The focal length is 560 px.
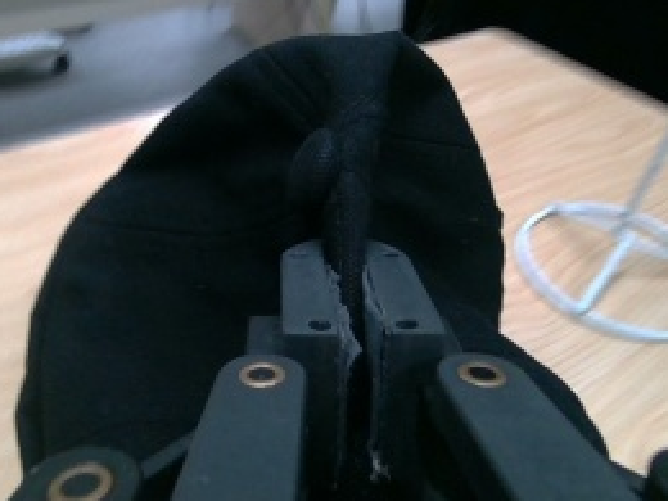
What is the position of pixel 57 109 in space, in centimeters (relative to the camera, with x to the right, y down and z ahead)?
(-82.9, -42.5, 160.2)

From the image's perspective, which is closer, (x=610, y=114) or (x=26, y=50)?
(x=610, y=114)

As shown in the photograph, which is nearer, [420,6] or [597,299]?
[597,299]

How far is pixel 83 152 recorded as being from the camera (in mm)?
466

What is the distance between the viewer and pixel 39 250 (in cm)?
37.6

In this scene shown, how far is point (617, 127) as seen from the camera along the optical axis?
582 millimetres

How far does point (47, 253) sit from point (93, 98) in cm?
148.4

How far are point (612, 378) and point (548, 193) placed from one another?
0.185m

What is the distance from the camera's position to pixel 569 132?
22.37 inches

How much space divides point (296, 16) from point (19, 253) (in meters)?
1.592

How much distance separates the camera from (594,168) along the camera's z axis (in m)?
0.522

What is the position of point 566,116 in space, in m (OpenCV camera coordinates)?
(0.235, -0.136, 0.592)

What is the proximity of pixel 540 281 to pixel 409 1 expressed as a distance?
4.204 feet

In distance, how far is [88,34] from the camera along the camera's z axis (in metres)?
1.995

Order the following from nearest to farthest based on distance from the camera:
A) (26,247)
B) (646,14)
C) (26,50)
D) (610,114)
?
(26,247), (610,114), (646,14), (26,50)

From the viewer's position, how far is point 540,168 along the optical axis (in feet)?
1.686

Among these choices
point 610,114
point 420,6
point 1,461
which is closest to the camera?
point 1,461

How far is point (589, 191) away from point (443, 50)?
289 millimetres

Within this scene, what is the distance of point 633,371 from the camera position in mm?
355

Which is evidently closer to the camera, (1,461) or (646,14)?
(1,461)

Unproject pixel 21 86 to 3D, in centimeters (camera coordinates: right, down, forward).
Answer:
(-98.9, -52.2, 167.9)

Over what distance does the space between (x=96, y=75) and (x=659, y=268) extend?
178.3 cm

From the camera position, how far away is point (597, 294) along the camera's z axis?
388 mm
